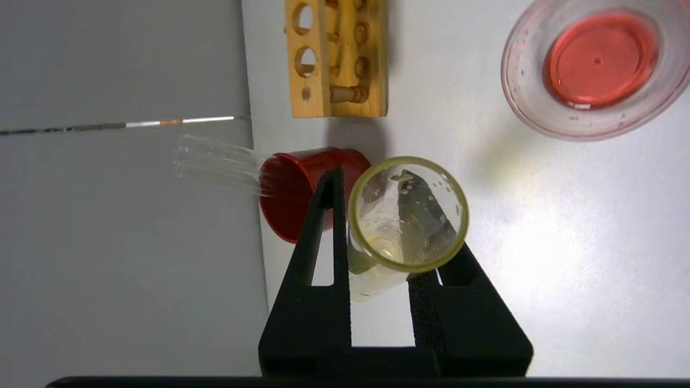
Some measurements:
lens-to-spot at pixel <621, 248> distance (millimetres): 229
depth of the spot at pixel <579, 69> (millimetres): 223
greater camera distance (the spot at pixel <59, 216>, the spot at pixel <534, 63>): spot at pixel <59, 216>
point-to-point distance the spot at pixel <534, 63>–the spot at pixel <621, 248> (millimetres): 137
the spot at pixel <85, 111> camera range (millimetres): 337
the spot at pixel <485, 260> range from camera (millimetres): 296
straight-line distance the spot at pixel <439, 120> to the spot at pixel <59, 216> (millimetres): 369
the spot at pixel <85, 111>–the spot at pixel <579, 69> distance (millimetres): 420
